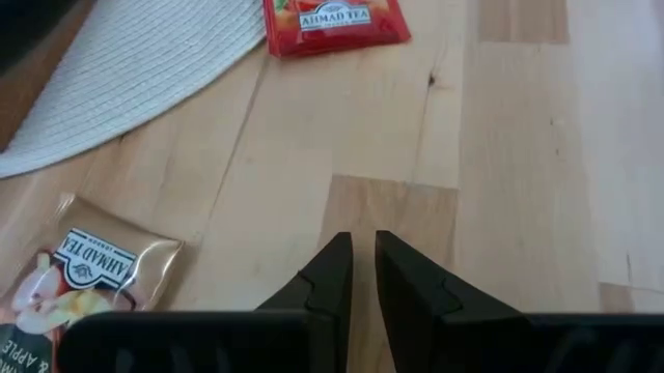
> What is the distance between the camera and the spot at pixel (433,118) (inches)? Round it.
5 inches.
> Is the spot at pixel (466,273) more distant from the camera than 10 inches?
No
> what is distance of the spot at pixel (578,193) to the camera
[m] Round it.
Estimated at 0.12 meters.
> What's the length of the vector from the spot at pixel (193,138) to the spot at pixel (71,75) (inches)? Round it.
Roughly 3 inches in a straight line.
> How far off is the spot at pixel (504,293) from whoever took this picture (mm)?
Approximately 106 millimeters.
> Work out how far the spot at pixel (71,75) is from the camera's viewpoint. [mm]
Approximately 169 millimeters.
